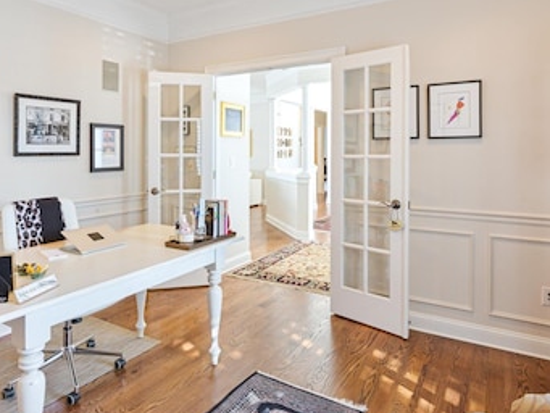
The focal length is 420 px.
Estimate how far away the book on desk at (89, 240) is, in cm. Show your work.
Edge pixels: (63, 246), (123, 241)
Actual size ≈ 32.4 cm
Size in pixels = sqrt((123 - 63)^2 + (246 - 241)^2) = 60 px
Depth = focal length * actual size / size in pixels = 420 * 32.4 / 60 = 226.8 cm
